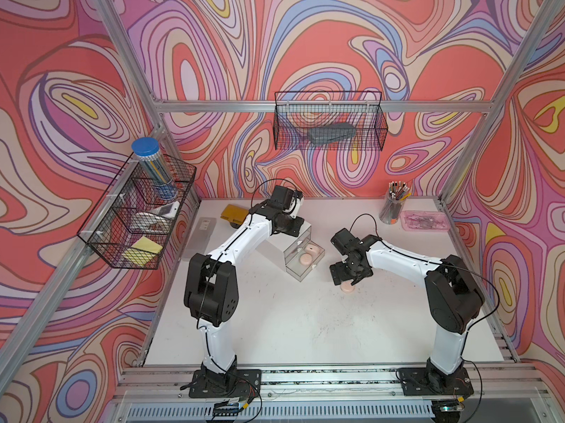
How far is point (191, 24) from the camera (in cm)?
74.9
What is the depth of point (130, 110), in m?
0.81
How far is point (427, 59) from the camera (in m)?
0.82
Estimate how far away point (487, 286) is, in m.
0.98
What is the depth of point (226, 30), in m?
0.76
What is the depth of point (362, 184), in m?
1.22
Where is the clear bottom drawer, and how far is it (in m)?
(300, 259), 0.997 m
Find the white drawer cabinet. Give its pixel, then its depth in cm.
(279, 245), 88.2 cm
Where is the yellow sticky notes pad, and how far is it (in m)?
(144, 251), 0.641 m
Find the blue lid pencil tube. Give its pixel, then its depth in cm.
(147, 150), 70.9 cm
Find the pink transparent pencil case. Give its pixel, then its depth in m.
(411, 220), 1.139 m
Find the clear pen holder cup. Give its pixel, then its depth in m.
(393, 203), 1.055 m
